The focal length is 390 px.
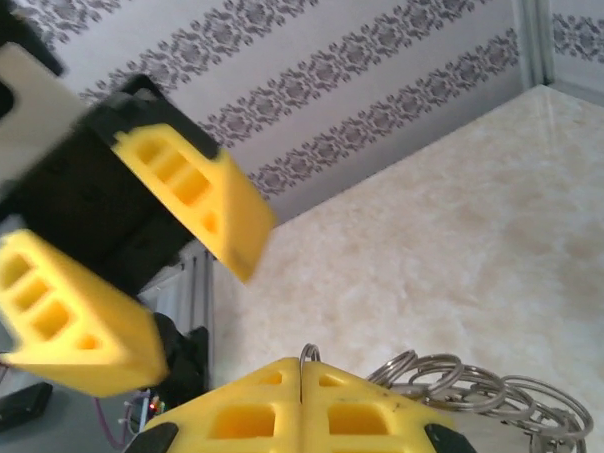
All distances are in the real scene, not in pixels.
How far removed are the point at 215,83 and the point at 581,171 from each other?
1.855 ft

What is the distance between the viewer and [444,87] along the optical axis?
741 millimetres

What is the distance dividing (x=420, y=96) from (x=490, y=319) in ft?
1.516

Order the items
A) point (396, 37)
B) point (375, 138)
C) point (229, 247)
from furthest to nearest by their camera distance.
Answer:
1. point (375, 138)
2. point (396, 37)
3. point (229, 247)

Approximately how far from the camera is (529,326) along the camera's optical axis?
41.6 centimetres

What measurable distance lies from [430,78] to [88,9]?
572 mm

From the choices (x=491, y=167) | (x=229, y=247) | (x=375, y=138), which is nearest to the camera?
(x=229, y=247)

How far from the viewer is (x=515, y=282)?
18.15 inches

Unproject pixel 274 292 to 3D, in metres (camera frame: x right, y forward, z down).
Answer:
(-0.045, 0.643, 0.108)

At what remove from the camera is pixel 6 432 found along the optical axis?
27.45 inches

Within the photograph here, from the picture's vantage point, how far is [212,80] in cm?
65.6

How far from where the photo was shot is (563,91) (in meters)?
0.697

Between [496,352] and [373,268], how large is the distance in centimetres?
20.9

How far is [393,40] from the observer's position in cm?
67.8

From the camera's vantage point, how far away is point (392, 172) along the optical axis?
734 mm

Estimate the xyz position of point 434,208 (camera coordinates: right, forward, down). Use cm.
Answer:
(20.6, 61.3, -2.8)

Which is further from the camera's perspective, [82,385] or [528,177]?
[528,177]

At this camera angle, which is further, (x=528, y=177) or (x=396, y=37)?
(x=396, y=37)

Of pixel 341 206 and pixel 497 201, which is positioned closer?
pixel 497 201

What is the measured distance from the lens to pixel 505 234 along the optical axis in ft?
1.692

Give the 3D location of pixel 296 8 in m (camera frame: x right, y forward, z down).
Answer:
(-0.009, 0.623, -0.345)

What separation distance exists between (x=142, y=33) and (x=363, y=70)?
366 millimetres

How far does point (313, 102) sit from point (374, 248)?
0.953ft
